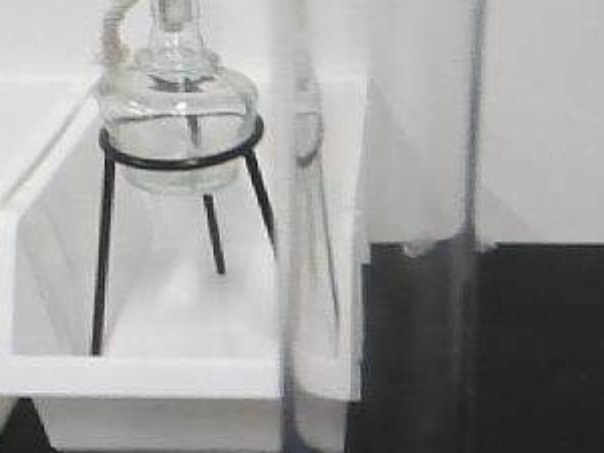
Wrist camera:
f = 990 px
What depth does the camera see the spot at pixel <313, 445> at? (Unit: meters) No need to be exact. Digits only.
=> 0.09
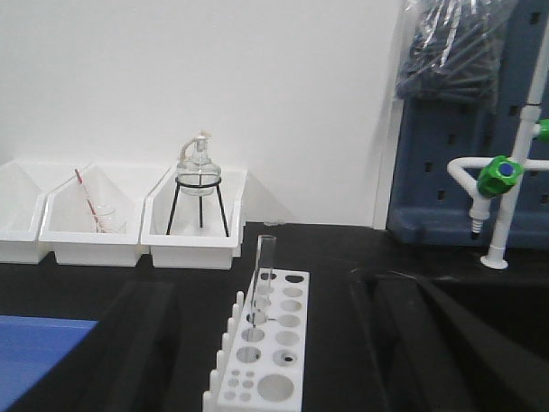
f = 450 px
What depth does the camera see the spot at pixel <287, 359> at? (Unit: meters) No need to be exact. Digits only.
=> 0.42
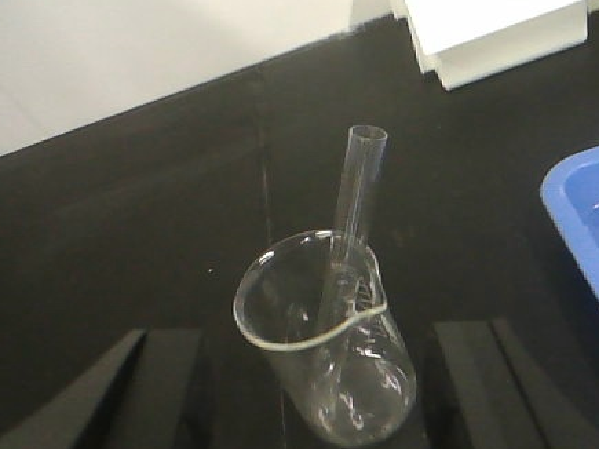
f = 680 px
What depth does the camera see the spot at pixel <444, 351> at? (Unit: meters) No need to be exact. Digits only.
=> 0.10
